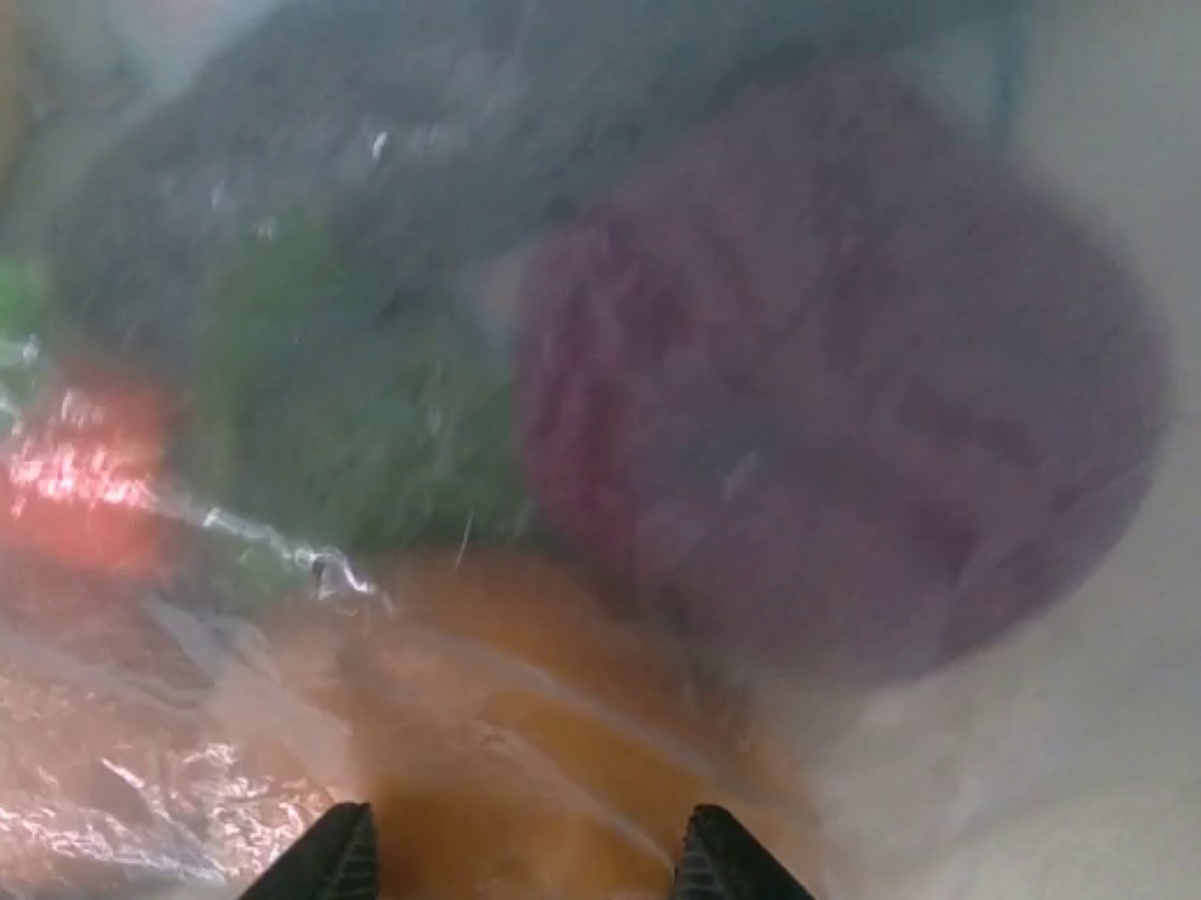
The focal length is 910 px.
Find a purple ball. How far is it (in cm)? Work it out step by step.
Position in the image: (841, 381)
Opposite edges: (603, 204), (1072, 585)
Size in the image = √((1072 − 603)² + (585 − 204)²) = 604 px
Actual size ≈ 8.2 cm
Distance = focal length × actual size ÷ size in the image = 910 × 8.2 ÷ 604 = 12.4 cm
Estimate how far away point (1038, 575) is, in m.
0.12
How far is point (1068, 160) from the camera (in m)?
0.11
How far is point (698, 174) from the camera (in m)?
0.12
